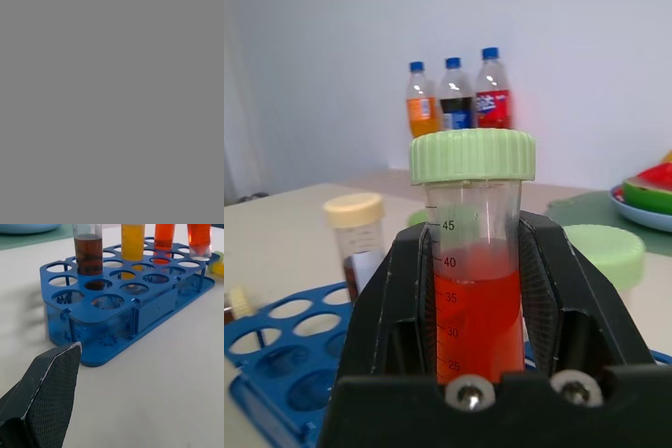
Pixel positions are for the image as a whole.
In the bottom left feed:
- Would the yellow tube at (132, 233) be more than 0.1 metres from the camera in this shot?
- yes
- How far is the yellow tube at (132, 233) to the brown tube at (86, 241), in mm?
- About 73 millimetres.
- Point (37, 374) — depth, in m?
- It's about 0.073 metres away.
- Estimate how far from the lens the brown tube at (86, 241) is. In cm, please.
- Close to 22.8 centimetres.
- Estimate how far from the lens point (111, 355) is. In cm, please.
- The camera is 21.0 centimetres from point (111, 355).
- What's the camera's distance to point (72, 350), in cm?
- The depth is 9.7 centimetres.
